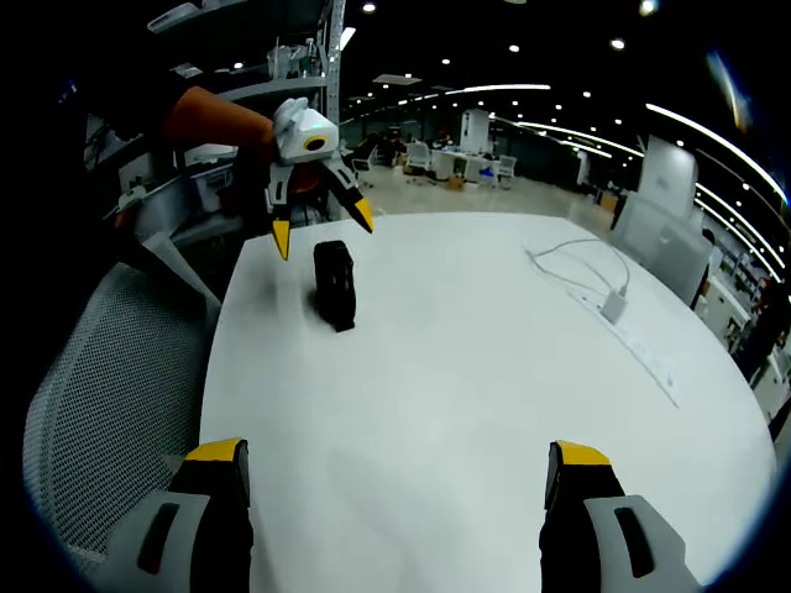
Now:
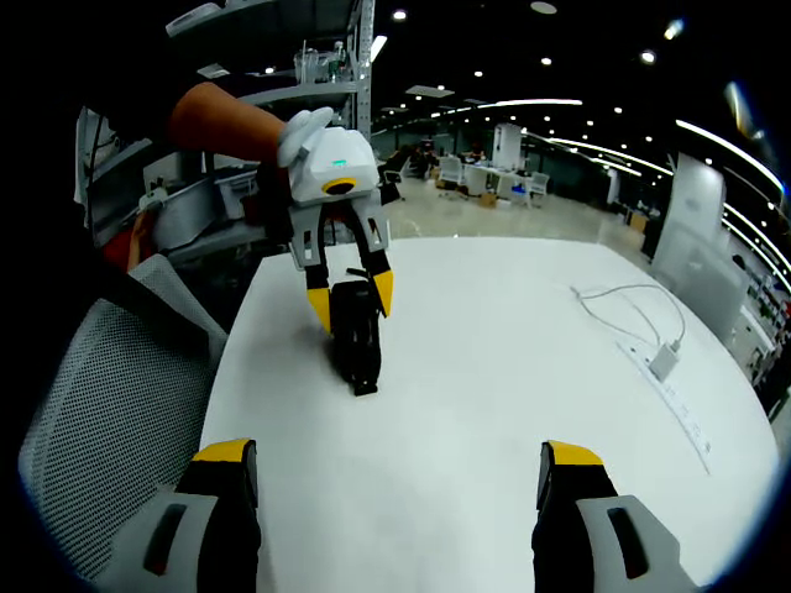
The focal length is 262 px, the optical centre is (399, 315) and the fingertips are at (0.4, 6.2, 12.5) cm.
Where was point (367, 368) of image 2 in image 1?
[346, 310]
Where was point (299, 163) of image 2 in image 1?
[286, 131]
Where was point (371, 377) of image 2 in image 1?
[349, 315]
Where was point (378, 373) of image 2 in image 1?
[354, 313]
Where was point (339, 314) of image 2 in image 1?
[321, 265]
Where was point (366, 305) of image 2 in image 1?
[342, 257]
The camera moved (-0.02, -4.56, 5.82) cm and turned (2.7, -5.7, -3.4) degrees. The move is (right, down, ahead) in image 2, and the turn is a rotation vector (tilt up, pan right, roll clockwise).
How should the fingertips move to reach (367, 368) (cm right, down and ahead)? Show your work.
Match in image 1: (346, 310)
Lens distortion: small
Corrected for the turn = (346, 310) rotated by (-2.7, 5.7, 3.4) degrees = (373, 320)
Shift in y = 320 - 368 = -48 px
Pixels from centre = 320 - 315 = 5 px
Depth = (focal length × move down - pixels from centre × move ahead) / shift = (262 × (-4.56) - 5 × 5.82) / (-48) = (-1194.72 - 29.1) / (-48) = -1223.82 / (-48) = 25.5 cm
Right of the camera ≈ -3.1 cm
Down from the camera ≈ 5.3 cm
Offset = (right, down, depth) - fingertips = (-3.1, 5.3, 25.5) - (0.4, 6.2, 12.5) = (-3.5, -0.9, 13.0) cm
Between the fingers? no
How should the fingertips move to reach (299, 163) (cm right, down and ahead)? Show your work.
Match in image 1: (286, 131)
Lens distortion: too large to triangulate
Estimated depth ≈ 18.3 cm
Right of the camera ≈ -8.4 cm
Down from the camera ≈ -12.8 cm
Offset = (right, down, depth) - fingertips = (-8.4, -12.8, 18.3) - (0.4, 6.2, 12.5) = (-8.8, -19.0, 5.8) cm
Between the fingers? no
